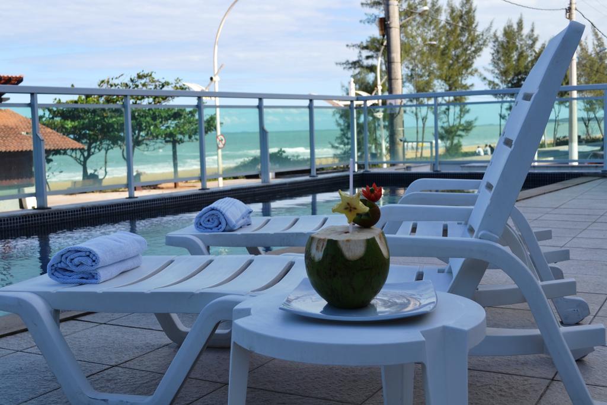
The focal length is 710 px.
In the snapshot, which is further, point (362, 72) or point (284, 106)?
point (362, 72)

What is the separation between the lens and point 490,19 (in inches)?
1886

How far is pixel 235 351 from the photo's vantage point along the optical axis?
1445 mm

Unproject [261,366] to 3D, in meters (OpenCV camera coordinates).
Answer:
(-0.14, 0.56, 2.43)

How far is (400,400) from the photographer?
1.67 m

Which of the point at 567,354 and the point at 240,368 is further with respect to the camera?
the point at 567,354

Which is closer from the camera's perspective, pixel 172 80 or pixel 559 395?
pixel 559 395

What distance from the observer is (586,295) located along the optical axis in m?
3.19

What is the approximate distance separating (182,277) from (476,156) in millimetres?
9398

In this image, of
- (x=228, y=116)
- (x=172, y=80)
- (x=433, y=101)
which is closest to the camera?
(x=228, y=116)

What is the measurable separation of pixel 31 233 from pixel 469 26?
4491 cm

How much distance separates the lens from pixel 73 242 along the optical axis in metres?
6.10

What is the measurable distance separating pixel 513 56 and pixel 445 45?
14.7 feet

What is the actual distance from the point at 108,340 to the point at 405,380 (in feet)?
4.95

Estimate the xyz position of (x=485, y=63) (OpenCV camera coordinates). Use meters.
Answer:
(12.50, -9.54, 48.84)

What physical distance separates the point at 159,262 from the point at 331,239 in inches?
47.8

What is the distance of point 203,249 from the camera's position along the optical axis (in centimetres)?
294

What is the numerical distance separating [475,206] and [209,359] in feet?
3.66

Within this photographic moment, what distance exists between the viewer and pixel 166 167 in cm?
897

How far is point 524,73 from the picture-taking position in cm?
4728

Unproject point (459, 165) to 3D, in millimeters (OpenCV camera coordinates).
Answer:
(2484, -587, 11336)

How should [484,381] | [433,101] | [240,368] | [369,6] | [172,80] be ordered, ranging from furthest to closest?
1. [369,6]
2. [172,80]
3. [433,101]
4. [484,381]
5. [240,368]

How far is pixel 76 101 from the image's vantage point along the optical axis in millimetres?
8836
